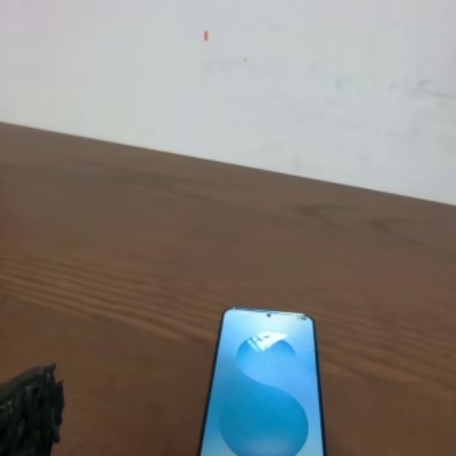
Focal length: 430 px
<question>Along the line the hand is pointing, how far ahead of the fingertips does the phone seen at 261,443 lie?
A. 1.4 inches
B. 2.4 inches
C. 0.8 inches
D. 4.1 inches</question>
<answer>D. 4.1 inches</answer>
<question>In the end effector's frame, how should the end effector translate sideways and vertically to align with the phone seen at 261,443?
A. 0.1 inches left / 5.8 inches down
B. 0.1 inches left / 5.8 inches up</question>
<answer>A. 0.1 inches left / 5.8 inches down</answer>
